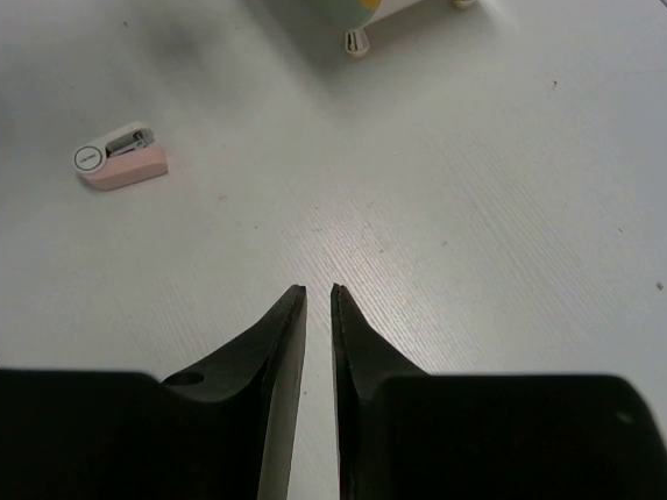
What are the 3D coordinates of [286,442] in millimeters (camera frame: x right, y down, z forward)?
(-11, 44, 105)

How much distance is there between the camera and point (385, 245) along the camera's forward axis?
37.5cm

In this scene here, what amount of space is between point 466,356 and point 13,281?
0.355 m

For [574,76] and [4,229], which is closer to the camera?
[4,229]

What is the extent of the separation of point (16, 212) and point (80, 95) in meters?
0.115

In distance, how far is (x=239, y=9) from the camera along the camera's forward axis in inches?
17.12

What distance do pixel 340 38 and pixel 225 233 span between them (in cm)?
21.9

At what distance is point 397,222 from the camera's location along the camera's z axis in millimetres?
382

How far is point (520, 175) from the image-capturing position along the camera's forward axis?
0.401m

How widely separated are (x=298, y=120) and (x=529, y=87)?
8.73 inches

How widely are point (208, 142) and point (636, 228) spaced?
0.380 m

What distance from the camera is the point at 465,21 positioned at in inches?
17.57

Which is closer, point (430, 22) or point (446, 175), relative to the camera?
point (446, 175)

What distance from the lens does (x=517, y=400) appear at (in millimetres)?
33

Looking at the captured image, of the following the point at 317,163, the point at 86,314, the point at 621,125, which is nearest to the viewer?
the point at 86,314

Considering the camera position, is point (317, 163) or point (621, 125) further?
point (621, 125)

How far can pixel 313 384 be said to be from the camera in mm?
341

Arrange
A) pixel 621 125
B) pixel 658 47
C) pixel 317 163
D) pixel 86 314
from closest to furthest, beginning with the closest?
pixel 86 314 → pixel 317 163 → pixel 621 125 → pixel 658 47

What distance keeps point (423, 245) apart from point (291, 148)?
0.141 metres

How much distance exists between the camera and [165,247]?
365 millimetres

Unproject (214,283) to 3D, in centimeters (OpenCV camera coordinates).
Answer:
(-9.3, 2.6, 35.9)

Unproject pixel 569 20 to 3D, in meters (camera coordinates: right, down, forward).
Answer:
(0.240, -0.234, 0.454)

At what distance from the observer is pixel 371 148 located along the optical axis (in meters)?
0.400
